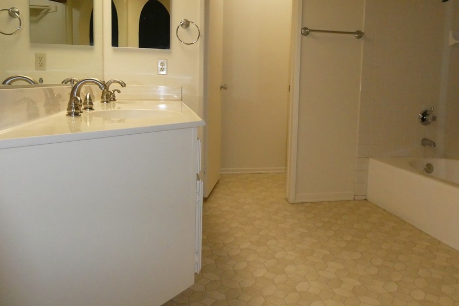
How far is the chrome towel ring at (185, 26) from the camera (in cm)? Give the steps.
Edge pixels: (186, 19), (186, 45)
Actual size ≈ 19.4 cm
Apparent size = 45 - 19 = 26 px
Focal length ≈ 370 px
Distance from the camera = focal length × actual size / apparent size = 370 × 19.4 / 26 = 276.1 cm
